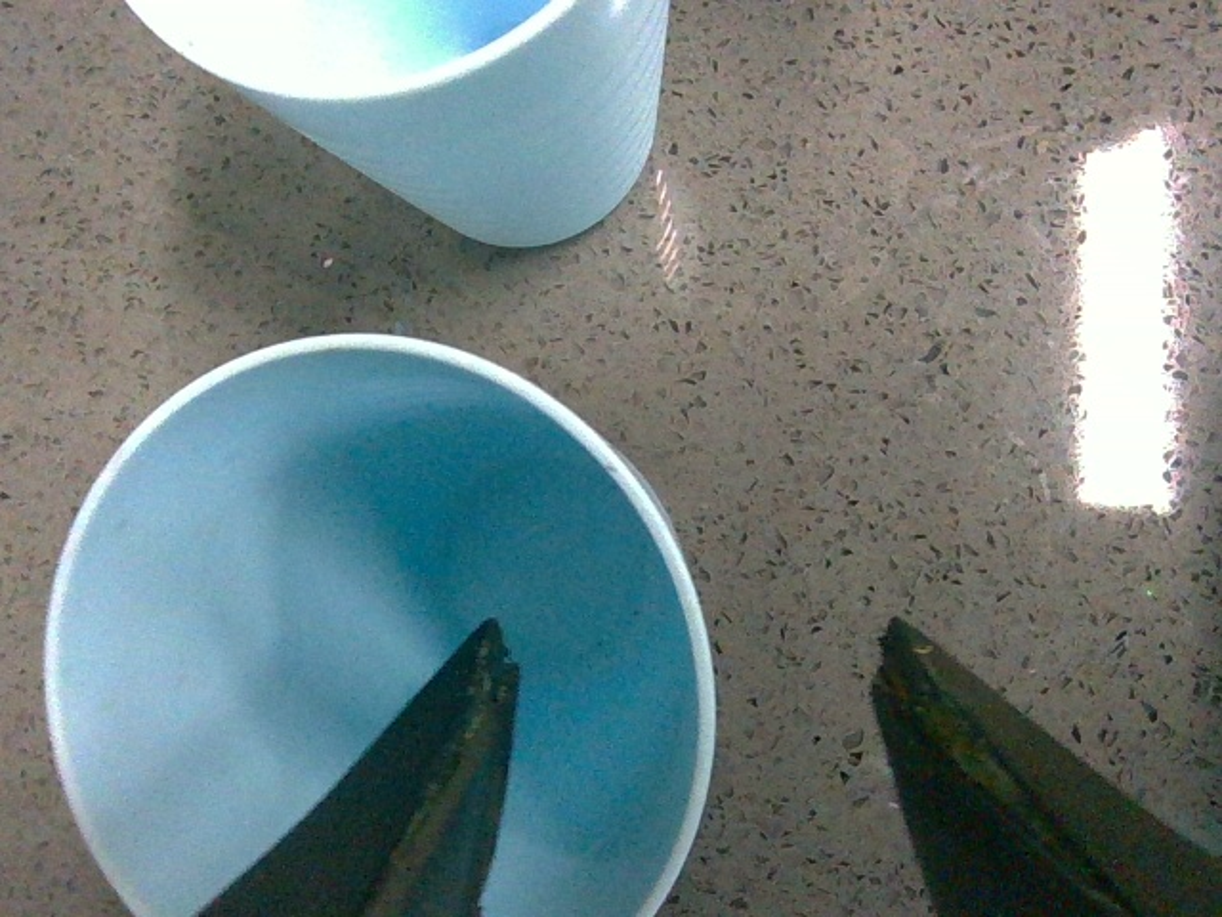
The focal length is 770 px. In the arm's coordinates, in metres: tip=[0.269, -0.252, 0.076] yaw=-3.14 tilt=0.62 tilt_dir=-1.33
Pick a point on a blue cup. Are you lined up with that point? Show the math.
Blue cup: at (298, 535)
Spot straight below the gripper: (677, 630)
Error right in the picture ≈ -0.067 m
Error up in the picture ≈ 0.010 m
Picture right, in the arm's axes = (cos(yaw), sin(yaw)) = (cos(-3.14), sin(-3.14)) = (-1.000, -0.002)
Picture up, in the arm's axes = (-sin(yaw), cos(yaw)) = (0.002, -1.000)
Move = error right × picture right + error up × picture up = -0.067 × (-1.000, -0.002) + 0.010 × (0.002, -1.000) = (0.067, -0.010) m
Goal = tip + move = (0.269, -0.252) + (0.067, -0.010) = (0.336, -0.262) m
Distance to move = √(0.067² + (-0.010)²) = 0.068 m
Lined up (within 0.02 m)? 0.068 ≥ 0.02, so no
